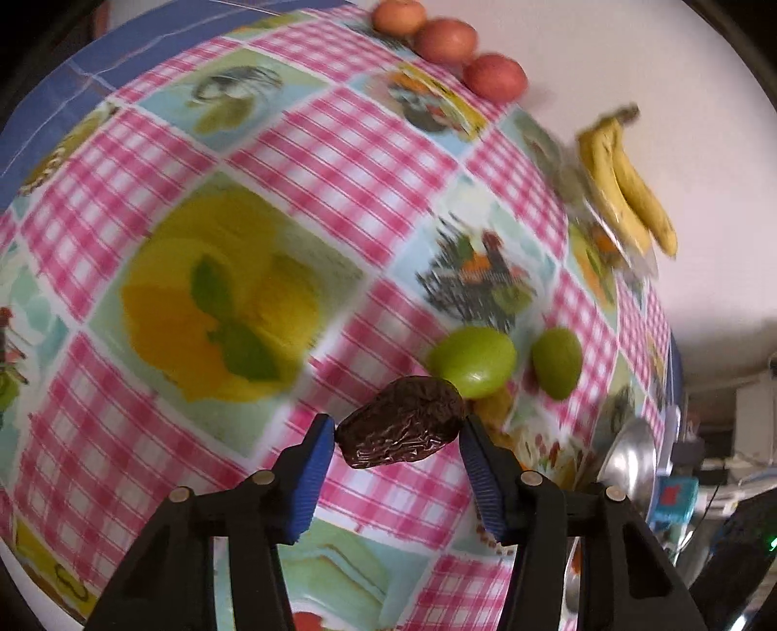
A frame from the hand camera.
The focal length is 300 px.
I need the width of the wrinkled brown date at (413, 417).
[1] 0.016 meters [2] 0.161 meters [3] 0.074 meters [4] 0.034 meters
4
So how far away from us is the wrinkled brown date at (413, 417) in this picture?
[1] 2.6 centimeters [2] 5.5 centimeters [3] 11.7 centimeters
3
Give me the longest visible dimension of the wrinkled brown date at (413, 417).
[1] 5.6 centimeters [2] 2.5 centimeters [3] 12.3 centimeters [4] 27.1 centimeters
1
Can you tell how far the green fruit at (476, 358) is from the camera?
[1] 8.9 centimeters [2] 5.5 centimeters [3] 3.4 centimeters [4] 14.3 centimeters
4
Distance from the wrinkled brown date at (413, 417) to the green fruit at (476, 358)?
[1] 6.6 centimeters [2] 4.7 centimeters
2
